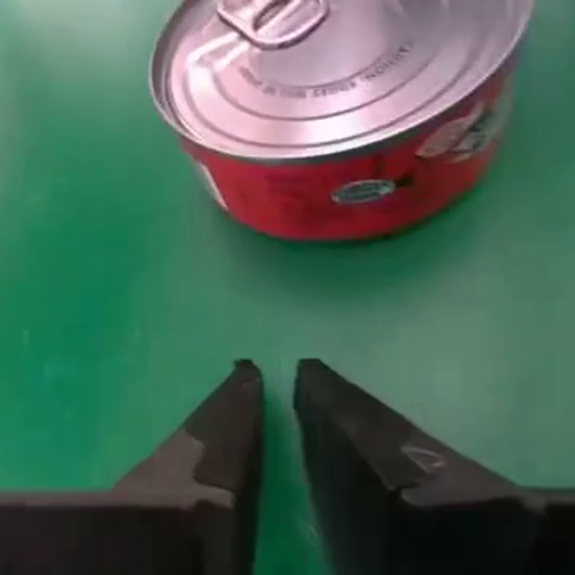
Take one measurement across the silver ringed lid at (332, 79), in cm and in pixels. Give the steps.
Actual size ≈ 7.3 cm
Edge pixels: (150, 79), (484, 79)
Size in pixels = 484 − 150 = 334 px
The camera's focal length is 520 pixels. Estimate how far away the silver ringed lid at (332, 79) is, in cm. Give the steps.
Distance = focal length × actual size / size in pixels = 520 × 7.3 / 334 = 11.4 cm
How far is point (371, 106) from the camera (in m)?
0.101
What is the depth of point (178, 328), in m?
0.126
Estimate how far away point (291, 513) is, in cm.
9.9
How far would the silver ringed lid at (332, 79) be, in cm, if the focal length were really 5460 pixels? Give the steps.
Distance = focal length × actual size / size in pixels = 5460 × 7.3 / 334 = 119.3 cm
